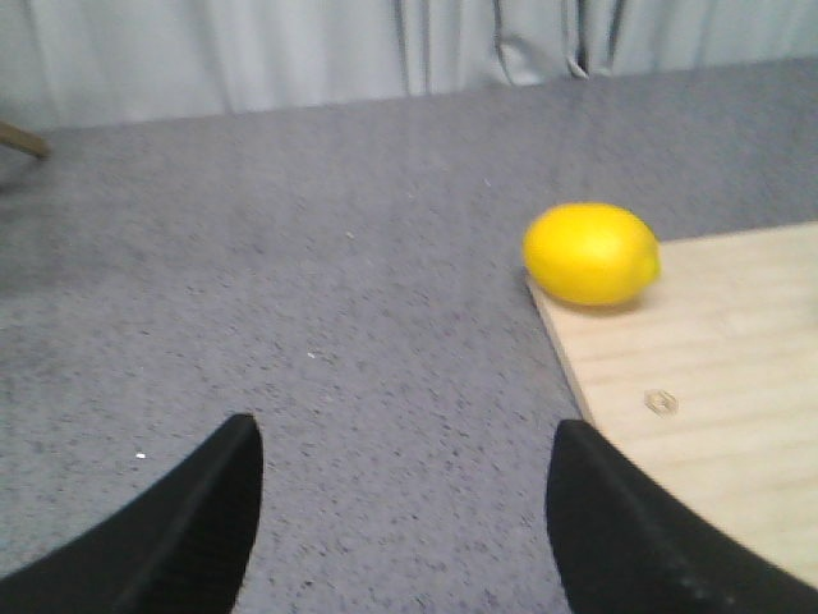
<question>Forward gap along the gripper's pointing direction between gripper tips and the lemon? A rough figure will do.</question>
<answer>26 cm</answer>
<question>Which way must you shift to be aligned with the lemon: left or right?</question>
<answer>Right</answer>
